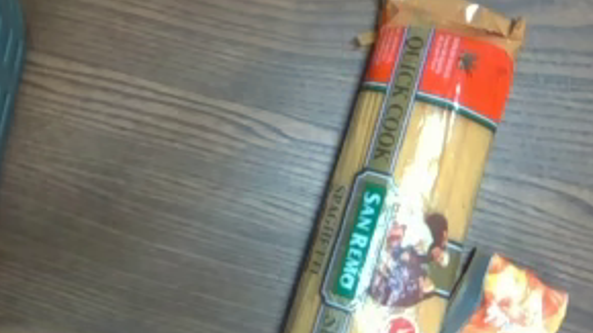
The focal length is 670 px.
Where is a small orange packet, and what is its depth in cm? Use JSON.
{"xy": [510, 309], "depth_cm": 37.2}
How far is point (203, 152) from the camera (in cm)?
41.7
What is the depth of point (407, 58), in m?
0.40
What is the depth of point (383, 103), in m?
0.40
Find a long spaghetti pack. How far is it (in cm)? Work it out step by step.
Position in the image: (381, 266)
Edges: (318, 223), (461, 266)
Apparent span = sqrt((461 - 318)^2 + (266 - 223)^2) = 149 px
Physical span: about 8.5 cm
Distance from the camera = focal length * physical span / apparent span = 670 * 8.5 / 149 = 38.2 cm
